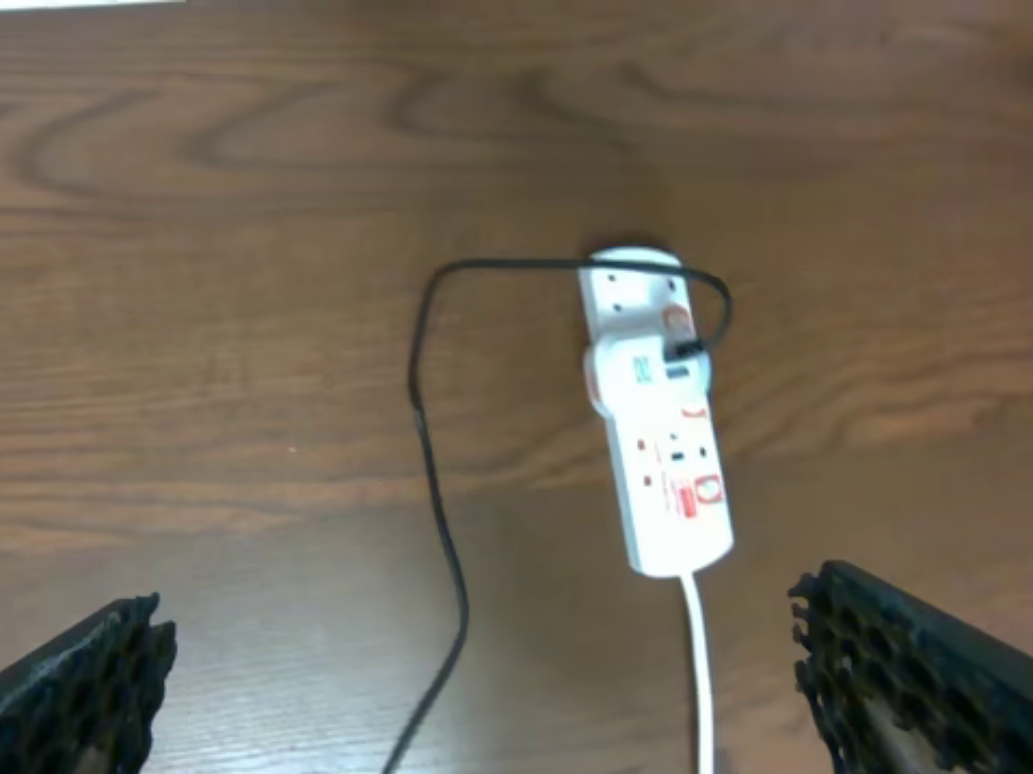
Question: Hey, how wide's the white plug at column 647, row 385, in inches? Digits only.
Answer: 2.7

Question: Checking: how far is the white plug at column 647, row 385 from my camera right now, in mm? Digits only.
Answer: 409

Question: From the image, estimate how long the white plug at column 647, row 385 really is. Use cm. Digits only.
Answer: 19.3

